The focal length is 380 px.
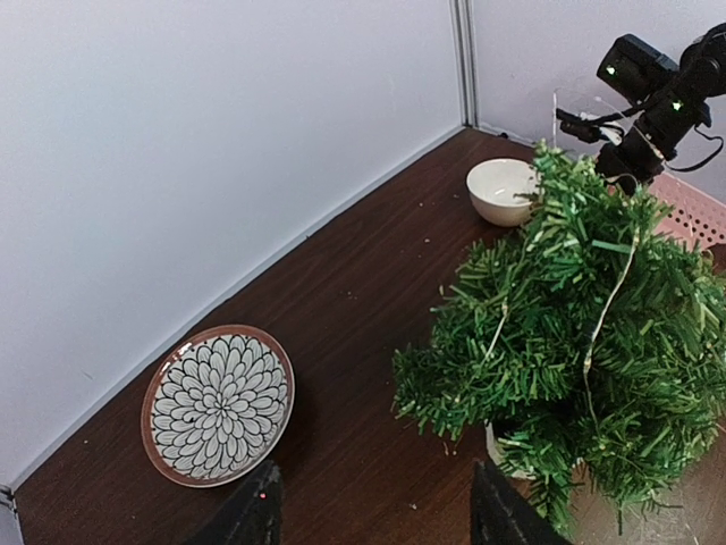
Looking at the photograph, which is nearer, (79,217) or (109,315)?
(79,217)

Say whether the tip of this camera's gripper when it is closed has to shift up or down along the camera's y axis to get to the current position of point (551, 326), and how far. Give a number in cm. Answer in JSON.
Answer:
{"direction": "up", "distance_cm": 3.2}

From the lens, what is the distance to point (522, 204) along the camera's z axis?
46.0 centimetres

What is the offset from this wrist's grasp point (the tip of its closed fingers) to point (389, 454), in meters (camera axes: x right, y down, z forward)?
(0.015, 0.117, 0.261)

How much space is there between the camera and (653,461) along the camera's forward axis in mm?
127

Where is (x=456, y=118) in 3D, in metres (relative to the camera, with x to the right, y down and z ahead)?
(0.181, -0.359, 0.765)

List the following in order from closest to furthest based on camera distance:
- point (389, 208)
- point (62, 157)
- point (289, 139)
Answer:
point (62, 157), point (289, 139), point (389, 208)

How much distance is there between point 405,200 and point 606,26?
1.516 feet

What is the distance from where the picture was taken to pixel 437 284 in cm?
48.6

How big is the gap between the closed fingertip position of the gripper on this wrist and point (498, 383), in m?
0.092

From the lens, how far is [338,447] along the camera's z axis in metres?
0.369

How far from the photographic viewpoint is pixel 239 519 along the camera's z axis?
0.063 metres

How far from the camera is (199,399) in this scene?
1.391 feet

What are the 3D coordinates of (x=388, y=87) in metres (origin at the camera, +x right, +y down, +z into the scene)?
(0.026, -0.341, 0.607)

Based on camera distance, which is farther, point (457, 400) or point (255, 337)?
point (255, 337)

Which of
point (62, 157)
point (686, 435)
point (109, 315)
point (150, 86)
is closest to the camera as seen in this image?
point (686, 435)

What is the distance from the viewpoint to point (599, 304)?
14.2 cm

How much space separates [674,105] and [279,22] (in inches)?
19.46

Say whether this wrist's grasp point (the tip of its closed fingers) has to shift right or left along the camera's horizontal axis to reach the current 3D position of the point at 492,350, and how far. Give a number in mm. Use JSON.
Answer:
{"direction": "right", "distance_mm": 53}

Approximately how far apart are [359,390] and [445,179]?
1.303 ft

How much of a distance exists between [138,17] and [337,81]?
1.023ft

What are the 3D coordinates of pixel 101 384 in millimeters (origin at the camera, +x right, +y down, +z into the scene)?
(-417, 154, 471)

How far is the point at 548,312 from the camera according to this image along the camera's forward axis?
0.182m

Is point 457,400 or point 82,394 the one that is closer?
point 457,400

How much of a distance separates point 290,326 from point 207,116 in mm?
297

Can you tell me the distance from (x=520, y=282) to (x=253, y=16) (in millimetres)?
466

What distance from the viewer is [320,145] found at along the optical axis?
1.880ft
